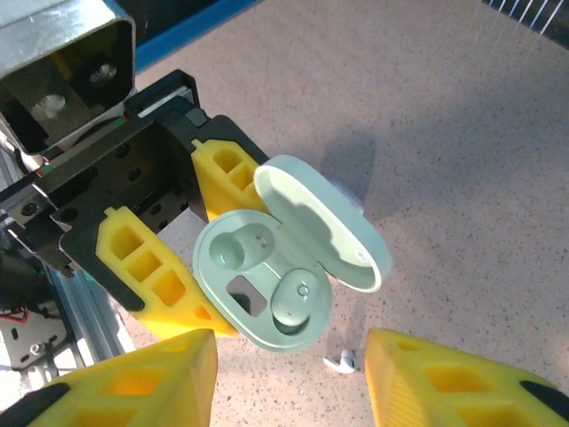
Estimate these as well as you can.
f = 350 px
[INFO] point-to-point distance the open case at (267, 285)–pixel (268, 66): 50 centimeters
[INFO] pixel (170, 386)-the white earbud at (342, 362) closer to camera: Pixel (170, 386)
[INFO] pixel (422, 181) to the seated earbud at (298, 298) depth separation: 31 centimeters
